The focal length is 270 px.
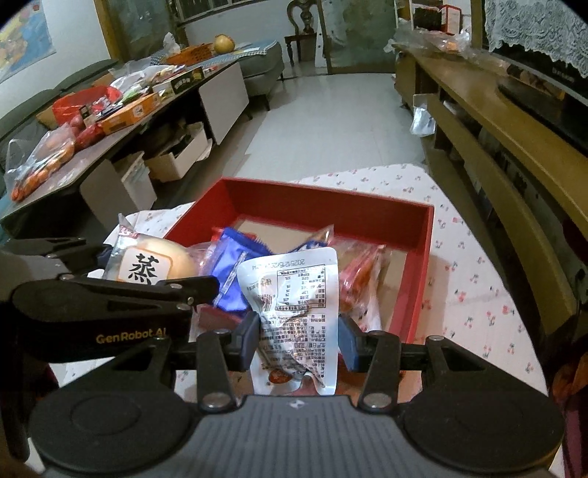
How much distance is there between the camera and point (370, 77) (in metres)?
1.89

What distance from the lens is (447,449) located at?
0.118 feet

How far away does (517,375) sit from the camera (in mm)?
194

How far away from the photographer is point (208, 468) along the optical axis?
35mm

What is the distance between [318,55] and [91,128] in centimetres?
258.7

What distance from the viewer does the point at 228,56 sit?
1234 mm

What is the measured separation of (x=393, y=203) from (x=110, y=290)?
27.4 cm

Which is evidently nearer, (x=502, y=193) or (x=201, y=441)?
(x=201, y=441)

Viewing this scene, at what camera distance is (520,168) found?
324mm

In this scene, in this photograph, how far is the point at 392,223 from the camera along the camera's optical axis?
304 millimetres

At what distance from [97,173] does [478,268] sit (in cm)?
69.6

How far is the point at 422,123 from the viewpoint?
80.6 cm

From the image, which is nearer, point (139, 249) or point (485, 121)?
point (139, 249)

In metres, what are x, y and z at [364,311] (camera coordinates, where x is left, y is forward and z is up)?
(-0.061, 0.240, -0.050)

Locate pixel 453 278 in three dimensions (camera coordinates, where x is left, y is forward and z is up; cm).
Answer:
(-18.5, 28.4, -2.7)

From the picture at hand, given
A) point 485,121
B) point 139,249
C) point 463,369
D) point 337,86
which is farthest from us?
point 337,86

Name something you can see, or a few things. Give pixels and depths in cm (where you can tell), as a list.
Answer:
- floral-clothed counter (474, 294): 26.5 cm
- white printed foil pouch (297, 312): 14.1 cm
- red rectangular cardboard box (418, 264)

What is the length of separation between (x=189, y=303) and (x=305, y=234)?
0.24 meters
